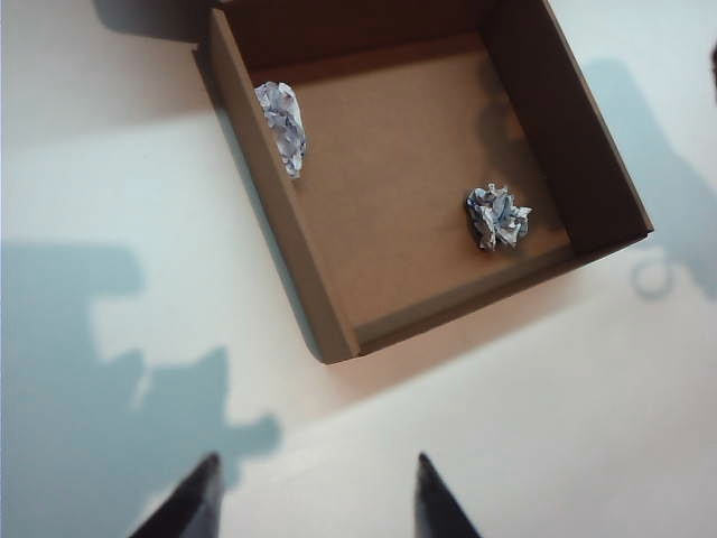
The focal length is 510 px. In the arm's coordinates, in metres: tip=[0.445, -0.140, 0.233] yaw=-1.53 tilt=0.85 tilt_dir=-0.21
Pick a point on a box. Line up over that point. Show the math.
Box: pixel (431, 100)
Spot straight below the gripper: (249, 443)
Offset right in the image ≈ 0.103 m
Offset up in the image ≈ 0.229 m
Image right, in the arm's axes = (cos(yaw), sin(yaw)) = (cos(-1.53), sin(-1.53)) = (0.041, -0.999)
Image up, in the arm's axes = (-sin(yaw), cos(yaw)) = (0.999, 0.041)
Move = offset right × image right + offset up × image up = 0.103 × (0.041, -0.999) + 0.229 × (0.999, 0.041) = (0.233, -0.094) m
New position = tip + move = (0.445, -0.140) + (0.233, -0.094) = (0.678, -0.234) m
Length of the move = √(0.233² + (-0.094)²) = 0.251 m
Lined up before moving (within 0.02 m)? 0.251 ≥ 0.02, so no
